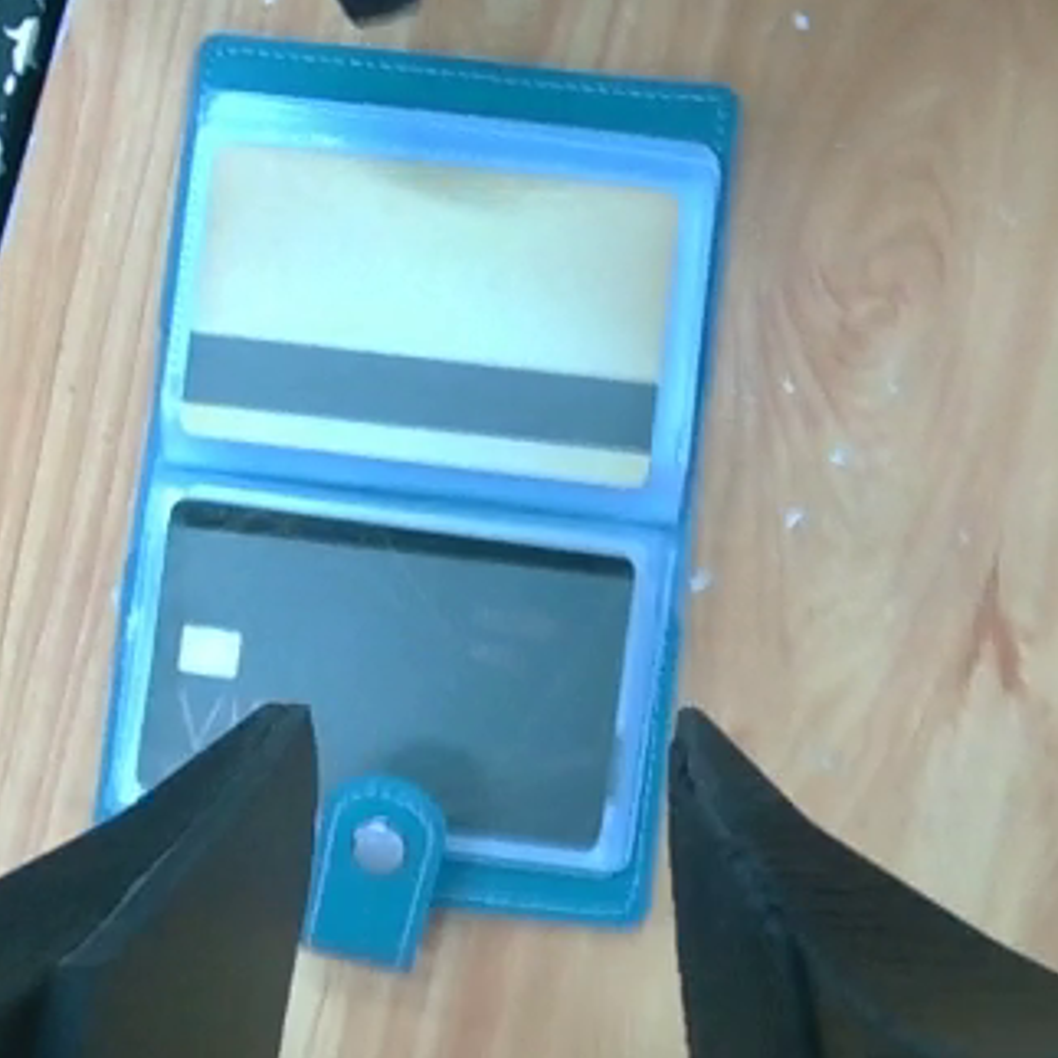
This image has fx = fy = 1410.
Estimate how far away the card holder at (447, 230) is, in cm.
26.0
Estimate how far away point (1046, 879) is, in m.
0.26
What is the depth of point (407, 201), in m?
0.26
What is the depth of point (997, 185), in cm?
26.7
